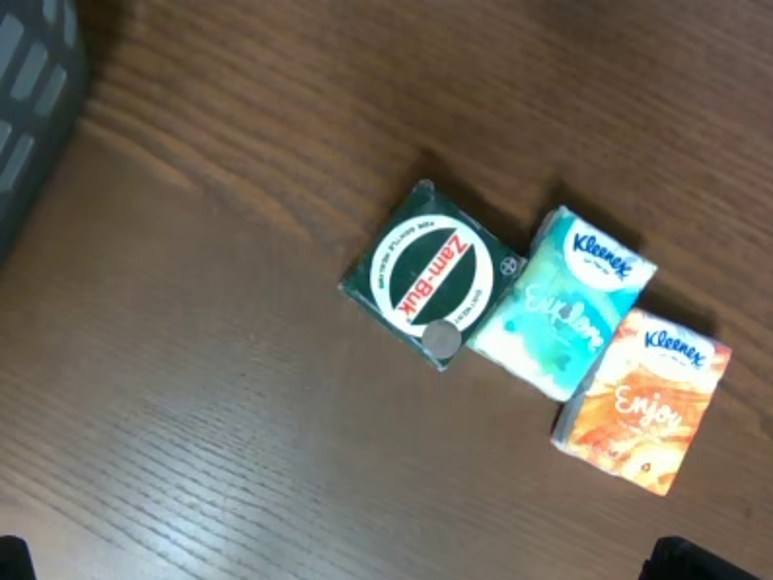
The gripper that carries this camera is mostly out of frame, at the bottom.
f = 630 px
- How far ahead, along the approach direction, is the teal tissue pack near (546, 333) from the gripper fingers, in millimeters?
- Approx. 185 mm.
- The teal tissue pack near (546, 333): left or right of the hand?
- Right!
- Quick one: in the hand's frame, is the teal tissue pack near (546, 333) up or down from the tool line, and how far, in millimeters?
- Down: 44 mm.
